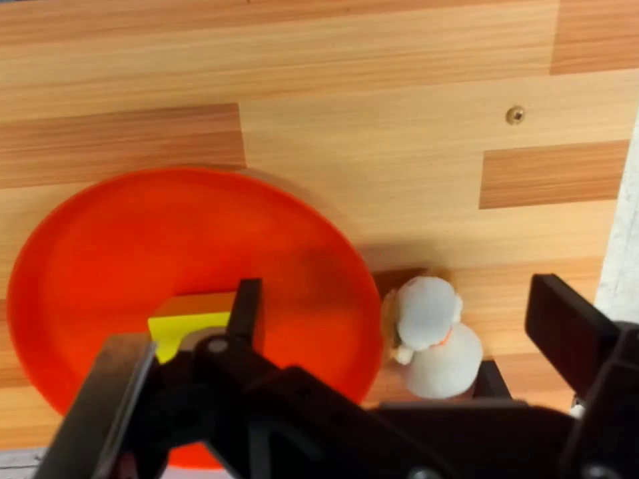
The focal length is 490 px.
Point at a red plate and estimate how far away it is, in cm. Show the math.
Pixel: (162, 234)
Edge pixels: (7, 295), (373, 281)
Size in pixels = sqrt((373 - 7)**2 + (295 - 281)**2) = 366 px
True size ~ 18.0 cm
Distance = focal length * true size / size in pixels = 490 * 18.0 / 366 = 24.1 cm
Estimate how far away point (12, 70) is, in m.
0.21
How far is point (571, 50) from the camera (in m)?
0.21
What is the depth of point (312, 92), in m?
0.22
